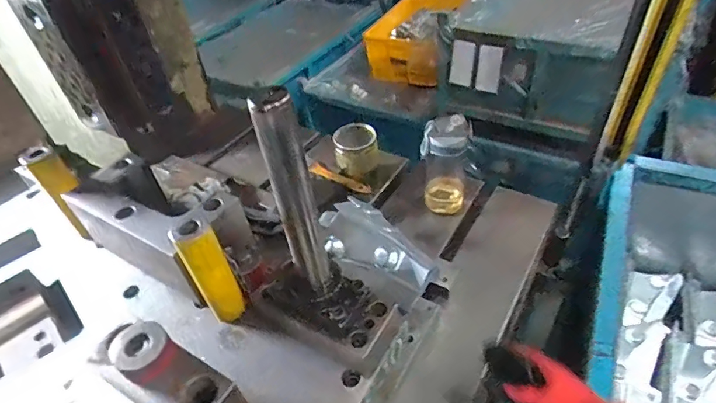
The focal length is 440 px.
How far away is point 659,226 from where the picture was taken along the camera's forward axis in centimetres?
102.1

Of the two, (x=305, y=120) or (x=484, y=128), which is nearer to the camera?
(x=484, y=128)

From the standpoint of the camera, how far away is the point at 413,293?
578 mm

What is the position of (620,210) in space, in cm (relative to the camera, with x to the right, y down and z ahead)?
(52.3, 1.8, 86.8)

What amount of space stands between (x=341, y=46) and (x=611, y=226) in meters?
2.108

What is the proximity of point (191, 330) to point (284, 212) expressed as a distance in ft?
0.786

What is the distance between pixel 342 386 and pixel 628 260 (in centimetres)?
91.8

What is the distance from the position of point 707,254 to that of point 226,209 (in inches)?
43.30

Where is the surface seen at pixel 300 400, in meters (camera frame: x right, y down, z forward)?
(-0.058, 0.201, 0.440)

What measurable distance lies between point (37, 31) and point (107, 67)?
0.066 metres

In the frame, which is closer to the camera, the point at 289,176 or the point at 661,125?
the point at 289,176

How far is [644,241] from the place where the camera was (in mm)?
1061

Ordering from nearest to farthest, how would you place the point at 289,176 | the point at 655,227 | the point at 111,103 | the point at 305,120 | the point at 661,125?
the point at 289,176
the point at 111,103
the point at 655,227
the point at 661,125
the point at 305,120

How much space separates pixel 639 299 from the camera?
1.028 m

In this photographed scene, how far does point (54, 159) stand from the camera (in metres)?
0.583

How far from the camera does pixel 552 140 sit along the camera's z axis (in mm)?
1721

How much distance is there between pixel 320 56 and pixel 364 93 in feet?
1.964

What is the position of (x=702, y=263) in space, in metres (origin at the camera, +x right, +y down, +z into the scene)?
(0.822, 0.147, 1.040)

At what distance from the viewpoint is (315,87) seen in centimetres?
221.9

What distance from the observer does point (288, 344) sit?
48.4cm

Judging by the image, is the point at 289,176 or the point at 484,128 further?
the point at 484,128

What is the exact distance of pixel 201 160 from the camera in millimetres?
949

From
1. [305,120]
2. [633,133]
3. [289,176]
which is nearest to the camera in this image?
[289,176]
